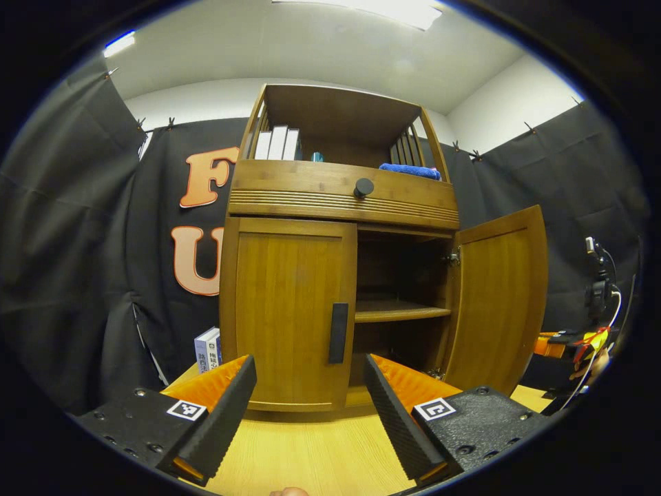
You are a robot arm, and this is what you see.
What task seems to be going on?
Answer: Opening or closing the cabinet doors
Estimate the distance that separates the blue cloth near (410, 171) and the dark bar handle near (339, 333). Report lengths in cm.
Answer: Looks like 49.4 centimeters.
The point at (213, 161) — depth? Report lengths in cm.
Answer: 83.5 centimeters from the camera.
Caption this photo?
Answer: Robot gripper facing a half-open wooden cabinet
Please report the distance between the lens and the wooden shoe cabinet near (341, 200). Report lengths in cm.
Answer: 46.7 centimeters.
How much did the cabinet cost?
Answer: Can't tell from the photo
